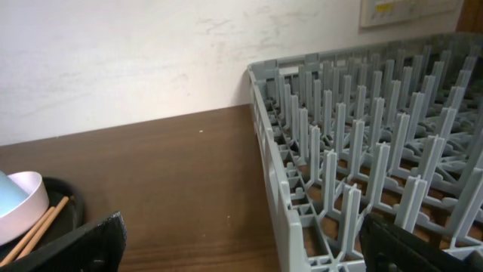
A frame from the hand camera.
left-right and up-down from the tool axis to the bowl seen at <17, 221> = 288 millimetres left; 162 millimetres down
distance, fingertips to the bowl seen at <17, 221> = 369 millimetres
